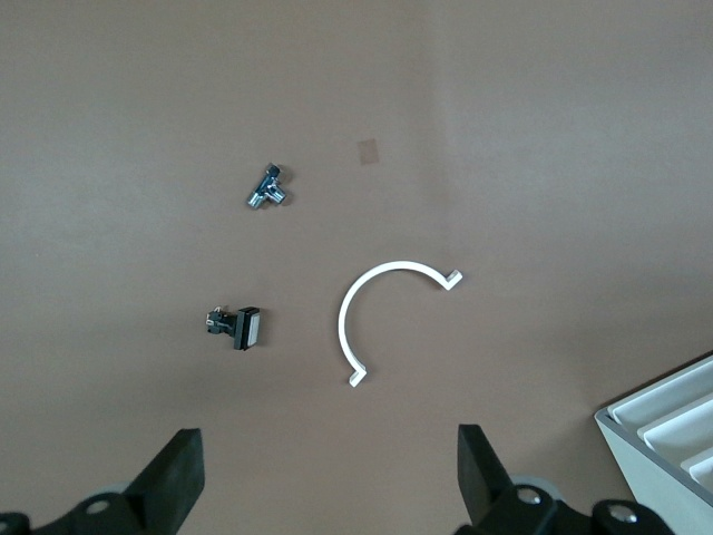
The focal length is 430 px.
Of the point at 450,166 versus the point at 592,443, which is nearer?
the point at 450,166

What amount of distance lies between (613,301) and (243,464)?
1.768 feet

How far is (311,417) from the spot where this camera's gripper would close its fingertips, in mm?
434

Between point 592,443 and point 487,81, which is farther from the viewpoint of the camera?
point 592,443

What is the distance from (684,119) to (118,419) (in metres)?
0.833

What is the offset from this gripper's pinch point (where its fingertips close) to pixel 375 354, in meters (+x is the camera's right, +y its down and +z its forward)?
(0.031, 0.046, 0.403)

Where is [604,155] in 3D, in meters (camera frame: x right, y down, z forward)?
(0.313, -0.150, 0.549)

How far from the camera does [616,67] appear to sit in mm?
539

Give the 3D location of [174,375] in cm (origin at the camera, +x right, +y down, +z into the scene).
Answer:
(-24.4, 13.5, 56.5)

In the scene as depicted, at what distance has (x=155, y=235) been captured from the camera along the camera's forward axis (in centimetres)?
54.9

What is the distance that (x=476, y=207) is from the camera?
55.2 cm

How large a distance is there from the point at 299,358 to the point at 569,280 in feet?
1.211

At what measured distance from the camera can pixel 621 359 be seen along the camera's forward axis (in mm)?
574

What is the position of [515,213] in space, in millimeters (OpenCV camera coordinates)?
(199, -76, 553)

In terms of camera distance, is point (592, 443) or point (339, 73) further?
point (592, 443)

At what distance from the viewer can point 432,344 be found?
56.8cm

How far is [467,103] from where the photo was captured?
1.771 ft

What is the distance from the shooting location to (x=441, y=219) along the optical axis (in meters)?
0.552

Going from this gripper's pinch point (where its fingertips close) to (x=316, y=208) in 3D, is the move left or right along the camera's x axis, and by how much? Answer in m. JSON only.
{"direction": "left", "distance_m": 0.044}

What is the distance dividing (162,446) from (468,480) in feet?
1.822

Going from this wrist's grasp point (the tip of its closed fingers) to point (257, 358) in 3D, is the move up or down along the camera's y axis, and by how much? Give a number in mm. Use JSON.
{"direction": "down", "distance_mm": 50}

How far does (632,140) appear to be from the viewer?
0.548m

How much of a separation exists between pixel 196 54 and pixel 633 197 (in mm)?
582

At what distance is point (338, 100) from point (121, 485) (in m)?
0.583

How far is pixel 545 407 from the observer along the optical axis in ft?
1.898
